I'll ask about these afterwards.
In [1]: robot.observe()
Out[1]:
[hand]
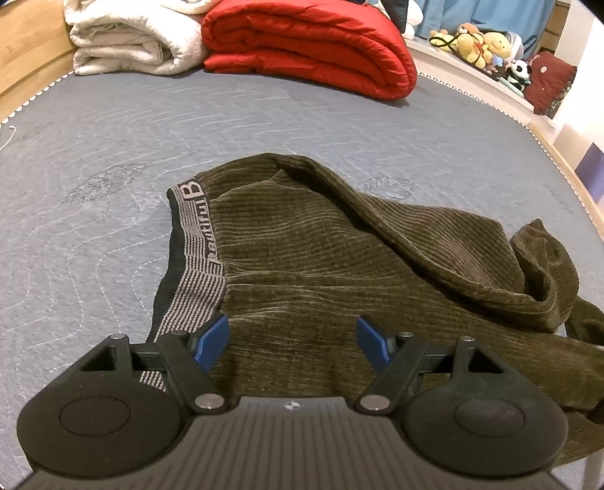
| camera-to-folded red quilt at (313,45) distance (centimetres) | 56.3 |
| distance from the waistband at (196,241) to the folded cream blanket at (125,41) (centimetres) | 79.7 |
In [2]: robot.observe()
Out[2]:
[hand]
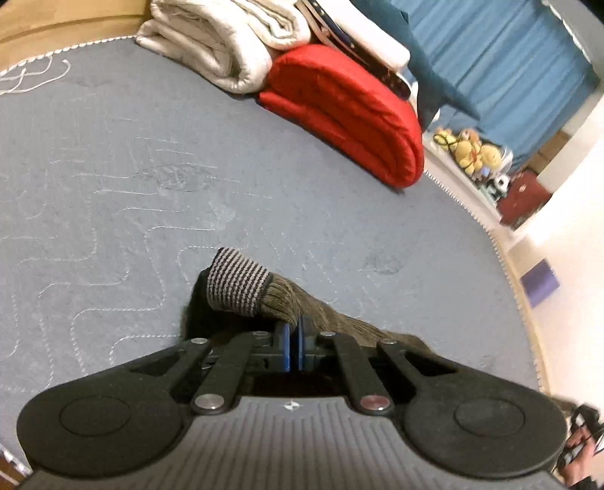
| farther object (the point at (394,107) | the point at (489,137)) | point at (489,137) |
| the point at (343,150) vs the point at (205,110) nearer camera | point at (205,110) |
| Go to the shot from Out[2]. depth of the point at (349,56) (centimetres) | 73.3 |
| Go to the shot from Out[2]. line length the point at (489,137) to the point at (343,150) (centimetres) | 167.4 |
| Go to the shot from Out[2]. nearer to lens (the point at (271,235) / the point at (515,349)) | point at (271,235) |
